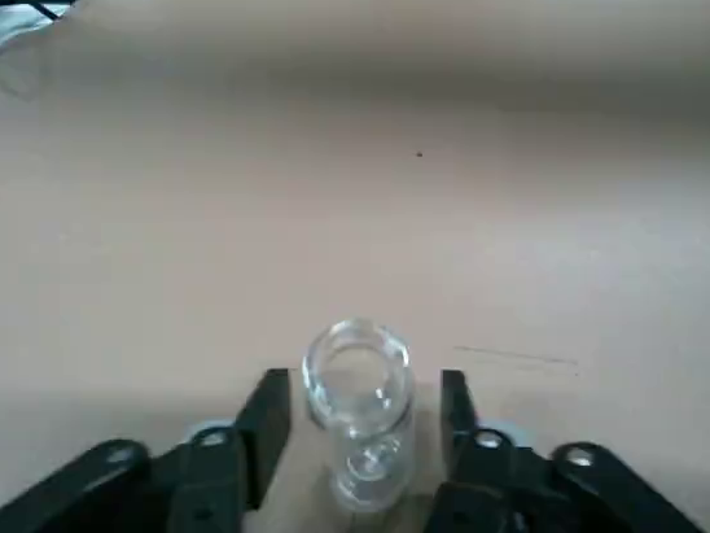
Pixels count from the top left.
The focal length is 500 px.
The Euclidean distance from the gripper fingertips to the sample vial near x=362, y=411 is 0.030m.
